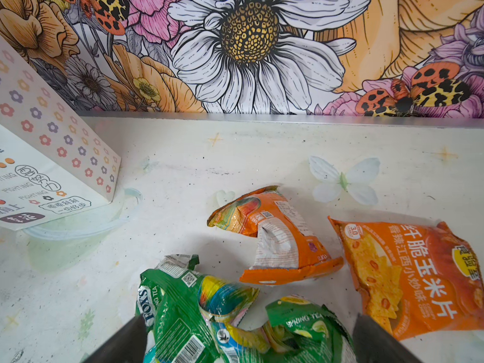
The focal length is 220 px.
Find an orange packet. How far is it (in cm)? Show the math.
Pixel: (418, 280)
Endpoints: (357, 290), (474, 253)
Span in the image = sqrt((474 - 357)**2 + (290 - 253)**2) = 123 px
Real span ~ 11.9 cm
Distance = focal length * real span / span in the image = 220 * 11.9 / 123 = 21.3 cm
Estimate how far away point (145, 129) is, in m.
0.50
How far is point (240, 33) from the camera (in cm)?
34.8
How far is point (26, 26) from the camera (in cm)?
46.1
